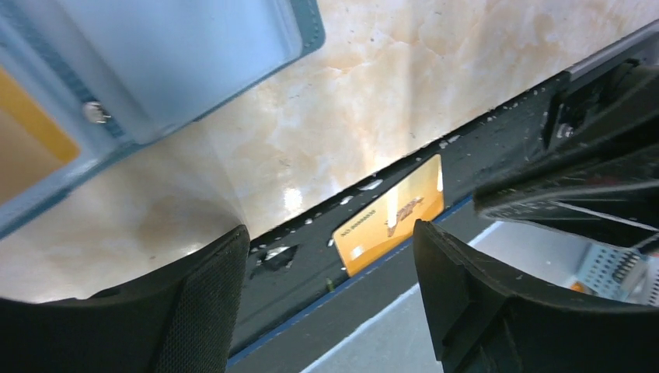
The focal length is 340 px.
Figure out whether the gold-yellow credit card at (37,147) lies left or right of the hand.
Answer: left
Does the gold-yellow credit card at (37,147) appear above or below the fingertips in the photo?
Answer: above
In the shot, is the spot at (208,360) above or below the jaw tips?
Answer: below
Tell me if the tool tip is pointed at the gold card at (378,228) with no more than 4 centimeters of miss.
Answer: nope
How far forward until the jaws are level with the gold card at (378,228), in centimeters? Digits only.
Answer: 3.3
